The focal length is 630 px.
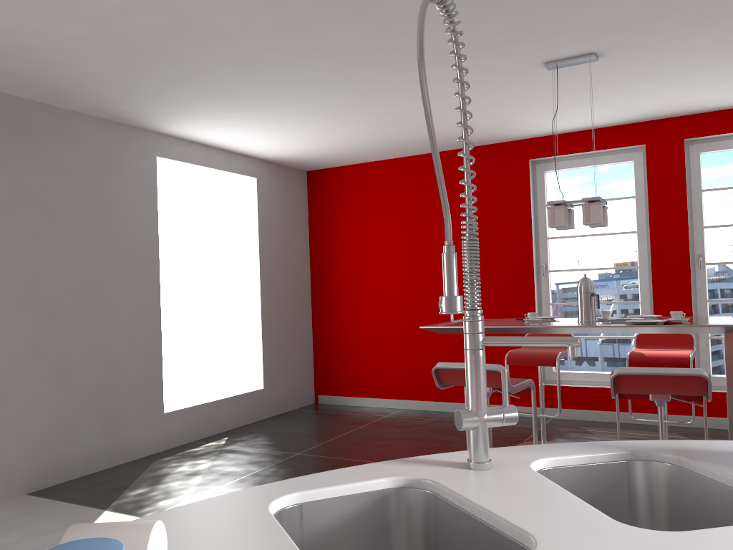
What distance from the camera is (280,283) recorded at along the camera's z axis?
21.8 feet

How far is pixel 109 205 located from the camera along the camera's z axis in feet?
15.7

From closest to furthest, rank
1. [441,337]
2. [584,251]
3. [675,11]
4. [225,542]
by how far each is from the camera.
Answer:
1. [225,542]
2. [675,11]
3. [584,251]
4. [441,337]

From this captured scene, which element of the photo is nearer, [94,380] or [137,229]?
[94,380]

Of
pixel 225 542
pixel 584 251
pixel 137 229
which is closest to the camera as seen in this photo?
pixel 225 542

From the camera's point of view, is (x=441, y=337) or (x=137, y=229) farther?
(x=441, y=337)

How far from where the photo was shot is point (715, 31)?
11.6ft

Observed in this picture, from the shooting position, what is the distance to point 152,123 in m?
4.96

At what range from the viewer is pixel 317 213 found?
7.07 metres

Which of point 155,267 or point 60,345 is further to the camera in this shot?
point 155,267

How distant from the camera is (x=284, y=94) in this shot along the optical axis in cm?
436

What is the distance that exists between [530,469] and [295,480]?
1.49ft

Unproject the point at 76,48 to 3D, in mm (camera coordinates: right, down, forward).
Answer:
(-1563, -1223, 3426)

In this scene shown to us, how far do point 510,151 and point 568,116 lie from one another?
0.87 m

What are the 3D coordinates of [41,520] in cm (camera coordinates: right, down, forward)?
(-185, 140, 361)

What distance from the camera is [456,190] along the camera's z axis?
20.6 ft

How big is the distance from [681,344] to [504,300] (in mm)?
1840

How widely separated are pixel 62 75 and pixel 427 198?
11.8 feet

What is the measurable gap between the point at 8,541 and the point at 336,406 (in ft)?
12.6

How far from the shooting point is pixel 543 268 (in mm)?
5933

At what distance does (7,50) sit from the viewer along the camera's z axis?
3419mm

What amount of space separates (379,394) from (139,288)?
2.81m

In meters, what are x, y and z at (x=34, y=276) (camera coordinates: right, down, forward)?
(-2.21, 0.01, 4.23)
